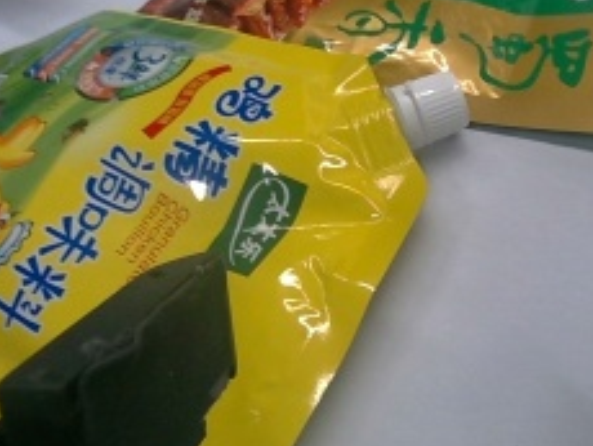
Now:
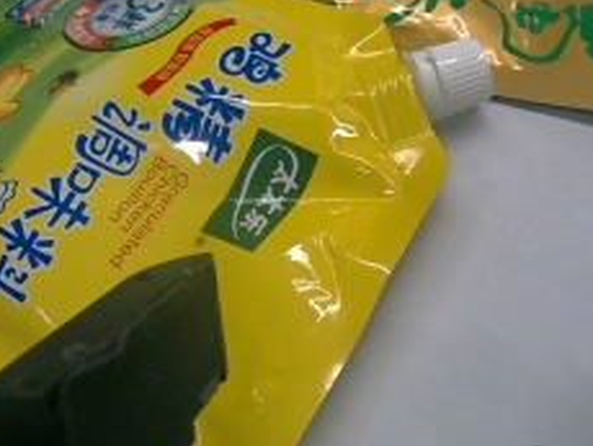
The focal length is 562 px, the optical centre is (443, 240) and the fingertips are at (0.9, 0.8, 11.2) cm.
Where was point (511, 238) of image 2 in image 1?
[490, 254]
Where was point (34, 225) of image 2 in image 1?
[48, 261]
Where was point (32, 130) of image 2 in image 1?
[46, 175]
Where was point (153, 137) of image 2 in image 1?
[156, 176]
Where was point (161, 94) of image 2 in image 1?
[162, 136]
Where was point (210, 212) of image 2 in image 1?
[209, 242]
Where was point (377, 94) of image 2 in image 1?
[361, 126]
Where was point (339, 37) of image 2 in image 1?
[326, 77]
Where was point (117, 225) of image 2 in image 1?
[123, 258]
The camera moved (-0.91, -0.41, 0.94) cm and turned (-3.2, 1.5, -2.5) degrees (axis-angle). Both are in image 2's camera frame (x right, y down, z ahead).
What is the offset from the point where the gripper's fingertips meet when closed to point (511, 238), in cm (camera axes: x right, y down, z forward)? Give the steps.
Same point in image 1: (490, 254)
Lens distortion: small
Corrected for the turn = (490, 254) rotated by (3.2, -1.5, 2.5) degrees = (475, 224)
Parallax in x = 475 - 511 = -36 px
Pixels from centre = 475 - 443 = 32 px
Depth = (focal length · move right - pixels from centre · move ahead) / parallax = (562 · (-0.91) - 32 · 0.94) / (-36) = (-511.42 - 30.08) / (-36) = -541.5 / (-36) = 15.0 cm
Right of the camera = (x - centre x) · depth / focal length = (511 - 443) · 15.0 / 562 = 1.8 cm
Down from the camera = (y - centre y) · depth / focal length = (238 - 240) · 15.0 / 562 = -0.1 cm
From the fingertips = (right, down, depth) - fingertips = (1.8, -0.1, 15.0) - (0.9, 0.8, 11.2) = (0.9, -0.9, 3.8) cm
Between the fingers? no
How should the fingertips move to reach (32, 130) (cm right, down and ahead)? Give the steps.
Same point in image 1: (46, 175)
Lens distortion: small
Corrected for the turn = (46, 175) rotated by (3.2, -1.5, 2.5) degrees = (24, 123)
Parallax in x = 24 - 32 = -8 px, too small to triangulate
Depth by eye ≈ 15.8 cm
Right of the camera ≈ -11.7 cm
Down from the camera ≈ -3.2 cm
From the fingertips = (right, down, depth) - fingertips = (-11.7, -3.2, 15.8) - (0.9, 0.8, 11.2) = (-12.6, -4.0, 4.6) cm
Between the fingers? no
